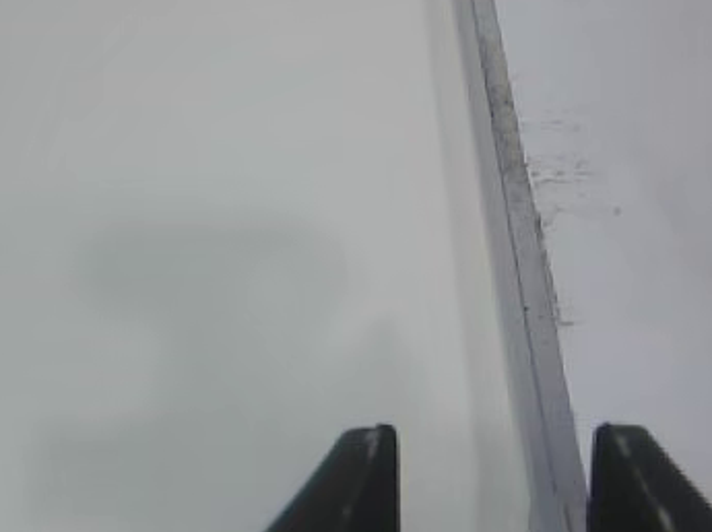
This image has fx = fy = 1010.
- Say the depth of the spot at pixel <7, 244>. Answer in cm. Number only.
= 41.4
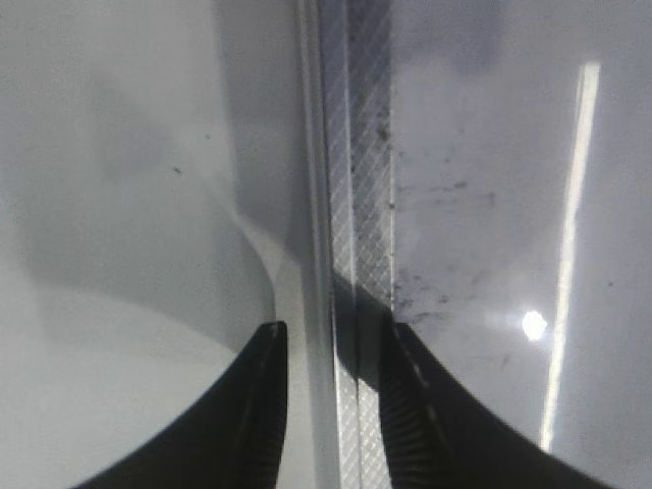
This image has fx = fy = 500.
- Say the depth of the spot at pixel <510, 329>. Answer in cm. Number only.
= 13.1
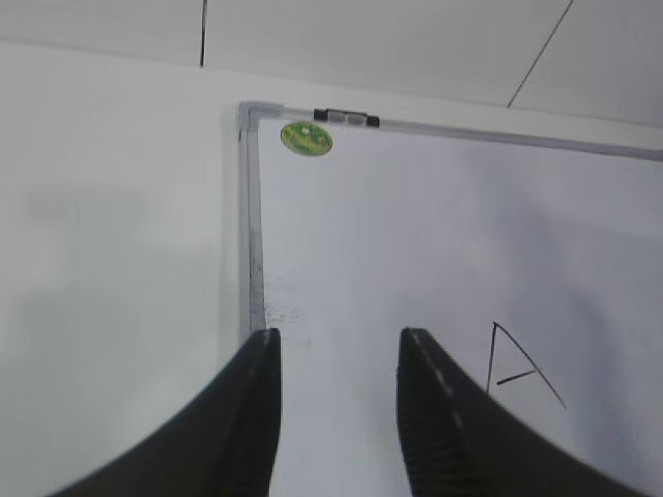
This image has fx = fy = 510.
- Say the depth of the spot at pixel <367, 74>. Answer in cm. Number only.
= 61.5
